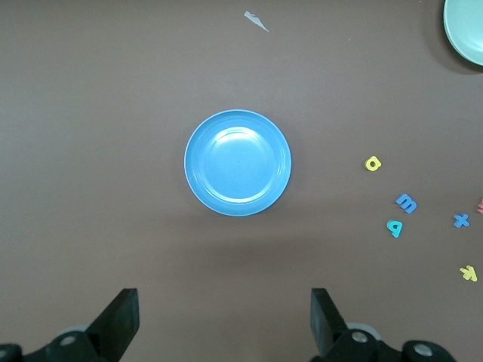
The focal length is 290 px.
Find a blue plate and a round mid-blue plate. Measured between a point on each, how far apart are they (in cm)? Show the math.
Blue plate: pixel (463, 14), depth ≈ 51.4 cm
Round mid-blue plate: pixel (237, 154), depth ≈ 55.7 cm
Offset in the image plane ≈ 46.9 cm
Depth offset = 55.7 - 51.4 = 4.3 cm
Straight-line distance = √(offset in the image plane² + depth offset²) = √(46.9² + 4.3²) = 47.1 cm
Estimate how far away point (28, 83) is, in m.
0.56
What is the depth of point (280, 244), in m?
0.58
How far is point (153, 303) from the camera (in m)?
0.60
